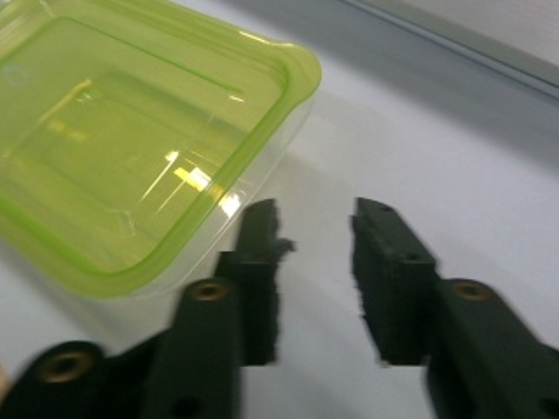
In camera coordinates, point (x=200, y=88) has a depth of 7.7 in.
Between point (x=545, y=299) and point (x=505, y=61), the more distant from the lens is point (x=505, y=61).
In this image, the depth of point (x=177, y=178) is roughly 7.0 in.
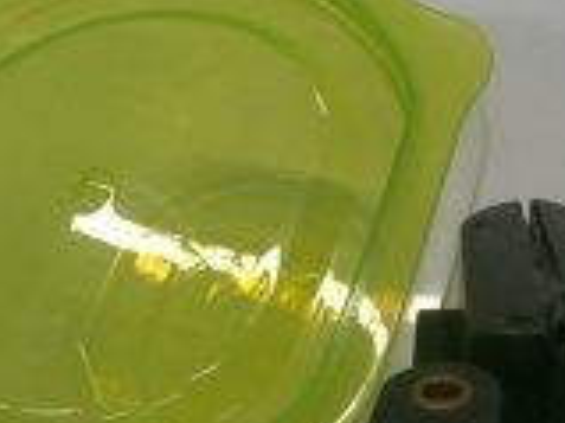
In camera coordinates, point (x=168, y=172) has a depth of 7.6 in.
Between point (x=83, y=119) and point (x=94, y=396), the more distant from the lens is point (x=83, y=119).
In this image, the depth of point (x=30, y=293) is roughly 7.5 in.
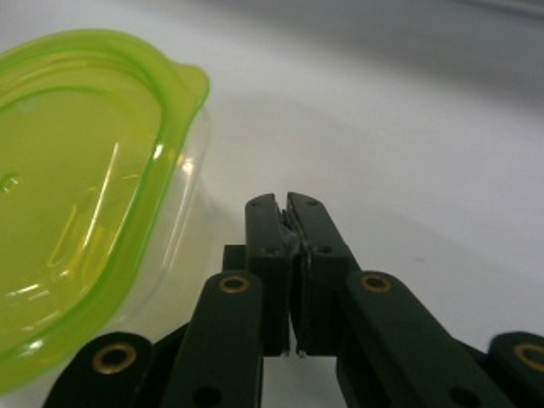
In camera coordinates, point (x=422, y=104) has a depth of 5.8 in.
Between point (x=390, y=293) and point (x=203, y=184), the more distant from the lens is point (x=203, y=184).
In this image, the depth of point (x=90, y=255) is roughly 5.9 in.
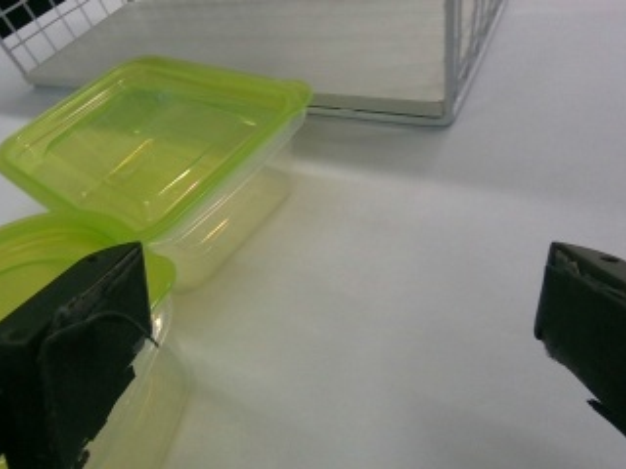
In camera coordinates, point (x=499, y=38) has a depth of 10.8 in.
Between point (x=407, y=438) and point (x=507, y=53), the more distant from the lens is point (x=507, y=53).
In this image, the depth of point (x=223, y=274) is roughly 7.9 in.
